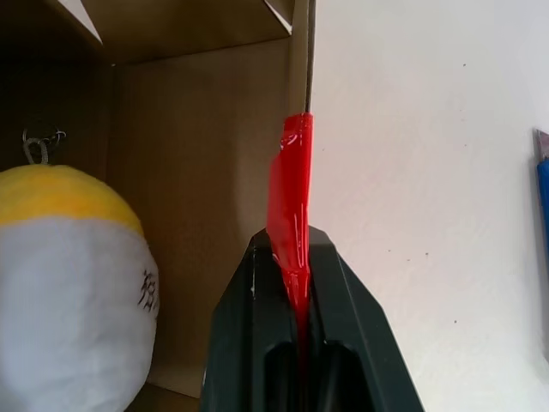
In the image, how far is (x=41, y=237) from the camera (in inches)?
3.60

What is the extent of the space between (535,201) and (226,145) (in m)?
0.17

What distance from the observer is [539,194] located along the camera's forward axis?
187 mm

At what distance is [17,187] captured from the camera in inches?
3.89

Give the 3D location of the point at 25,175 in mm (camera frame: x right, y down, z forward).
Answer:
(-76, -10, 104)

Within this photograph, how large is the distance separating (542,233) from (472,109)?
8.0 centimetres

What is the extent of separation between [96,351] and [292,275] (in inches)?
2.58

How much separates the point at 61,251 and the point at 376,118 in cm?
16.0

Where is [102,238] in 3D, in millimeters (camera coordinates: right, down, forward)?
(-51, 10, 102)

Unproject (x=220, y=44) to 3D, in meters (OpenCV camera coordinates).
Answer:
(-0.022, -0.073, 0.151)

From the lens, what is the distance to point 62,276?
9.0 centimetres

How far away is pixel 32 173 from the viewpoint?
10.5cm

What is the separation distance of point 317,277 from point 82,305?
0.223 ft

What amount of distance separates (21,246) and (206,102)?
96mm

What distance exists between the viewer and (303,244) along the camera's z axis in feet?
0.21

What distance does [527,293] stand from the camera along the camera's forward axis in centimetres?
18.6

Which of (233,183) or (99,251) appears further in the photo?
(233,183)

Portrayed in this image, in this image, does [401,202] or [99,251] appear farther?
[401,202]

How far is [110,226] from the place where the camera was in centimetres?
10.6

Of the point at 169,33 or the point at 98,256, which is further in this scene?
the point at 169,33

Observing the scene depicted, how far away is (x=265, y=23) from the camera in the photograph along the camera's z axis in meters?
0.14
